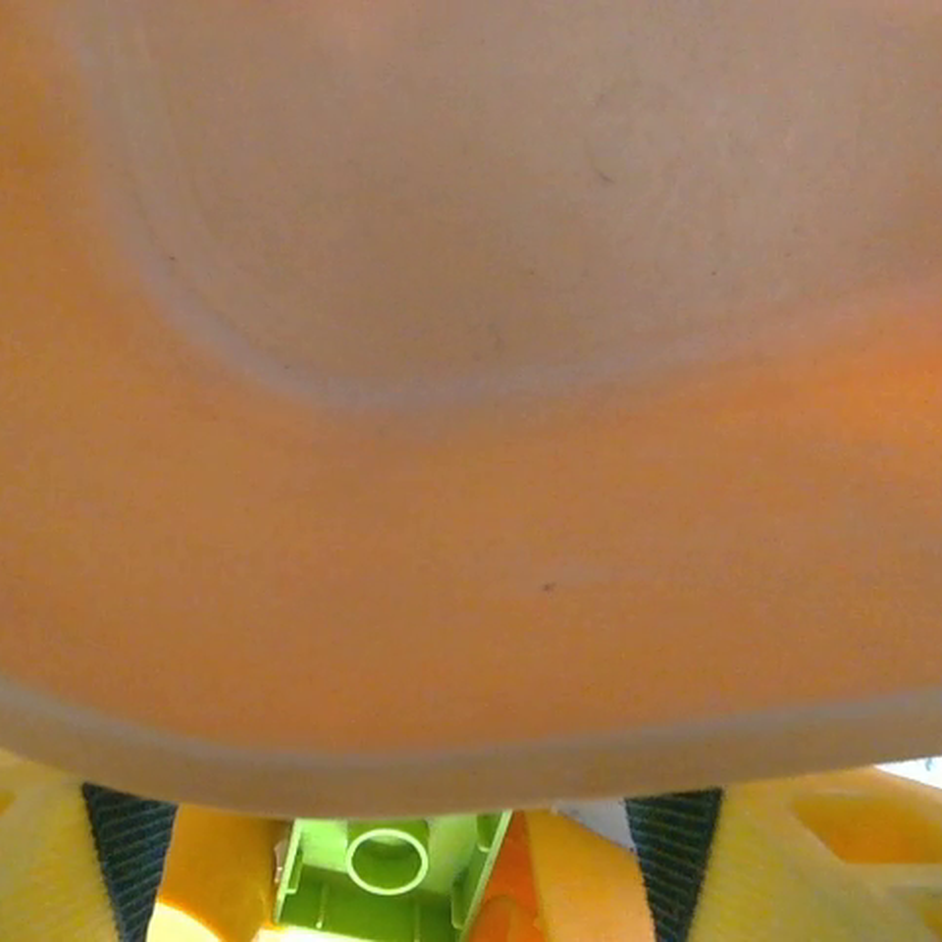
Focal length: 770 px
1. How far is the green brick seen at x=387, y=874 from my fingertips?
42 millimeters in a straight line.
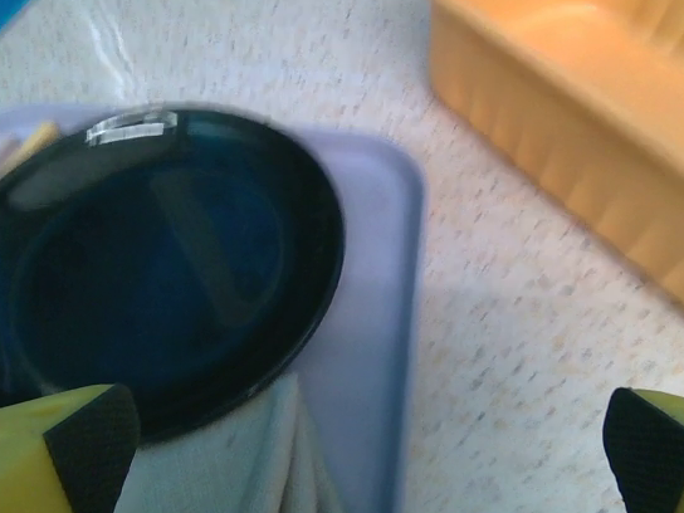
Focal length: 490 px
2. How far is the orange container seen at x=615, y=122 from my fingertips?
124 millimeters in a straight line.
